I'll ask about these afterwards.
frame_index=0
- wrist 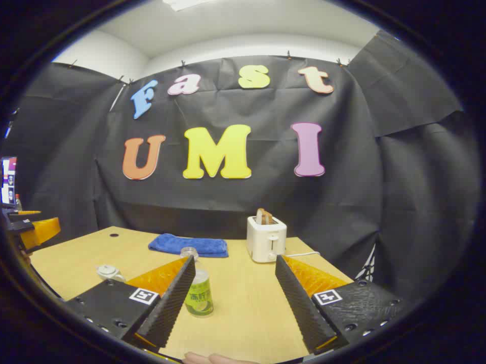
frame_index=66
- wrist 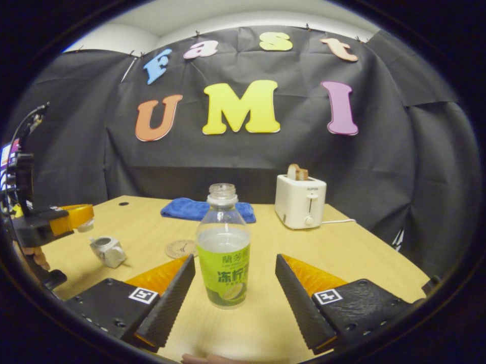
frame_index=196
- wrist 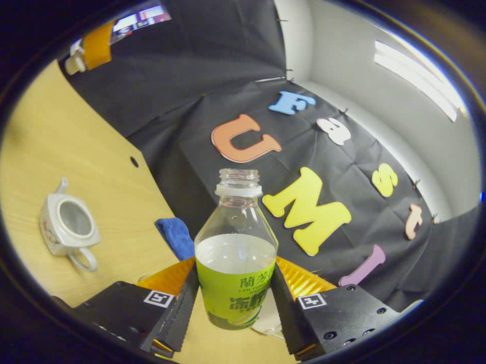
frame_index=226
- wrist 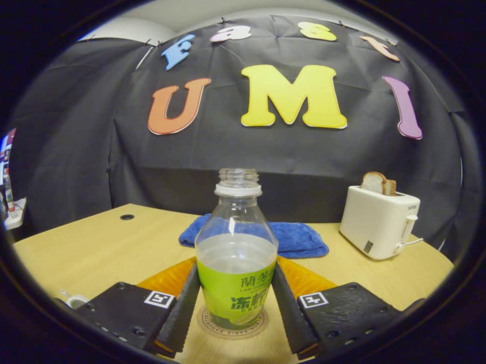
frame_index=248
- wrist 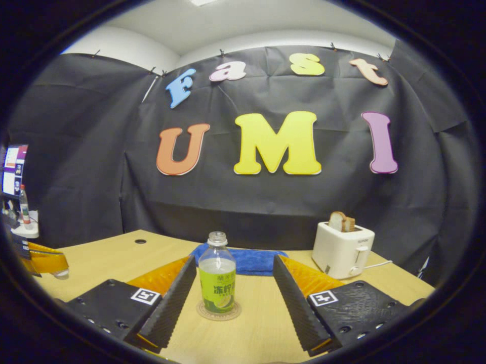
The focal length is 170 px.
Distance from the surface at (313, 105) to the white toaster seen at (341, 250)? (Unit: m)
Roughly 0.674 m.

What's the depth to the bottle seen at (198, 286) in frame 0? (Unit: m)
The bottle seen at (198, 286) in frame 0 sits about 0.210 m away.

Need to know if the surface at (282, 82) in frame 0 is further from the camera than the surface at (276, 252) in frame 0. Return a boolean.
true

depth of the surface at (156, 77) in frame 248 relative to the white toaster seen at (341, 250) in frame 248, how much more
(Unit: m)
0.687 m.

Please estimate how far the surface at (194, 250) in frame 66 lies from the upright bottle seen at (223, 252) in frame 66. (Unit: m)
Around 0.235 m.

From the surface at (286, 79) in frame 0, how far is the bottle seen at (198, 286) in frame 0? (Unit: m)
I'd say 1.168 m.

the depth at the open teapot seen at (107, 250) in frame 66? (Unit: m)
Roughly 0.203 m.

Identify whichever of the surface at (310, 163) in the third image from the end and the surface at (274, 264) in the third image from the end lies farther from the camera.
the surface at (310, 163) in the third image from the end

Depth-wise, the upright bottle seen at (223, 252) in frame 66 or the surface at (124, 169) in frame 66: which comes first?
The upright bottle seen at (223, 252) in frame 66 is closer to the camera.

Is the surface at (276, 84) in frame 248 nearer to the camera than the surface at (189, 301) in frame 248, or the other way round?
the surface at (189, 301) in frame 248

